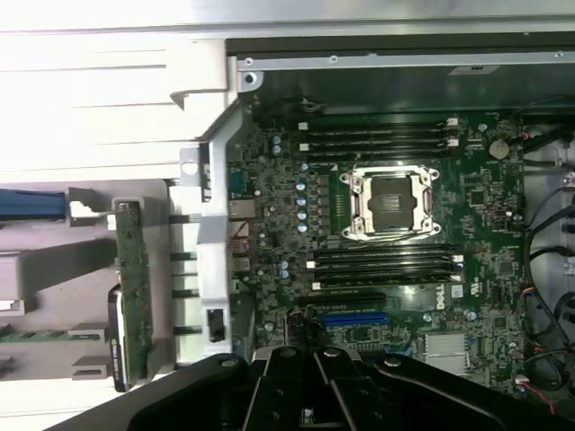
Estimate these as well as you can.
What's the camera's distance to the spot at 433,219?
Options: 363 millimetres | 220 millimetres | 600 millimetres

363 millimetres

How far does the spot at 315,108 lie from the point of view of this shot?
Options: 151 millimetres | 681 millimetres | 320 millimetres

320 millimetres

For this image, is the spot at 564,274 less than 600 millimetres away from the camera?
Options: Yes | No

Yes

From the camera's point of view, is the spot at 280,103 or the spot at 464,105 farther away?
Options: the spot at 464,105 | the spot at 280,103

the spot at 464,105

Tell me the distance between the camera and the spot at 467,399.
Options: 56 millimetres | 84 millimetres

84 millimetres

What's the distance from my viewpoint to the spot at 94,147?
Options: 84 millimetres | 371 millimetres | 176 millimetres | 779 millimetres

371 millimetres

